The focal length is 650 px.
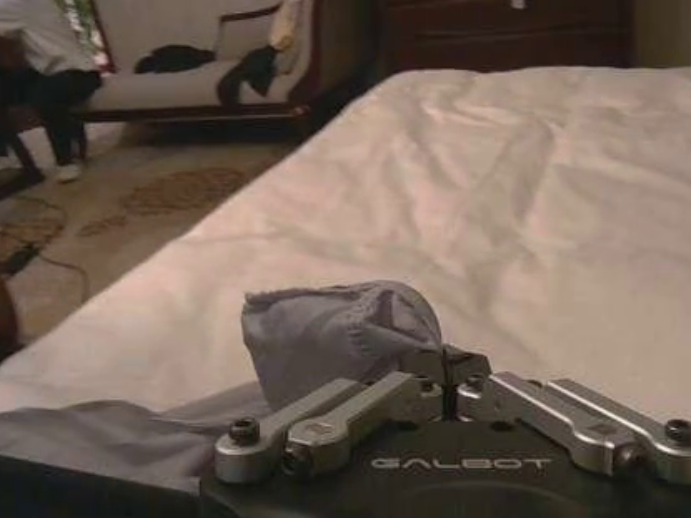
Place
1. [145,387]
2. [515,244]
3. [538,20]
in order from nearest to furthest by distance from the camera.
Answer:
[145,387] < [515,244] < [538,20]

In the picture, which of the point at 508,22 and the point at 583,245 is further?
the point at 508,22

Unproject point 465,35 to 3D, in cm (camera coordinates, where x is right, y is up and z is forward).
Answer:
(56.5, 105.4, 297.2)

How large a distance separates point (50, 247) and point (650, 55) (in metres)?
2.953

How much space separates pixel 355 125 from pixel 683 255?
0.799 meters

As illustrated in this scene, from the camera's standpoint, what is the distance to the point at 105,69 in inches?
181.35

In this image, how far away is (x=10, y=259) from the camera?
2695 millimetres

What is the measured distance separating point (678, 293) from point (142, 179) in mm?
3159

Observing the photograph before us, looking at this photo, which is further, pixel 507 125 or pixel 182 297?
pixel 507 125

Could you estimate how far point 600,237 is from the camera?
74.0 cm

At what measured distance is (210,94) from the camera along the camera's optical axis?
3.400 m

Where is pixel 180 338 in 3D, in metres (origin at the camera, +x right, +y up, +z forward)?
(-0.172, -0.083, 0.712)

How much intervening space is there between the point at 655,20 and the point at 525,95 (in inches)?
87.25

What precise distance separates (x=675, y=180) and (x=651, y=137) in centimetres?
18.5

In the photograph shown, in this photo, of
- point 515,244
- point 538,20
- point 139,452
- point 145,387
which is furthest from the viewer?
point 538,20

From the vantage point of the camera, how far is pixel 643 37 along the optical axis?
10.195ft

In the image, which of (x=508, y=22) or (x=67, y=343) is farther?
(x=508, y=22)

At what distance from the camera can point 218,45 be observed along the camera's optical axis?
404.5 cm

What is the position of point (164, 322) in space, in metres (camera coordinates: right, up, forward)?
(-0.197, -0.068, 0.742)

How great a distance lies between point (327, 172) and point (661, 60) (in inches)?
107.18

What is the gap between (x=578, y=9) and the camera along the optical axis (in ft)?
8.898

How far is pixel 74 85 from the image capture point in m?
3.638

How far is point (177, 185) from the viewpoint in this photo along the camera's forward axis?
126.94 inches
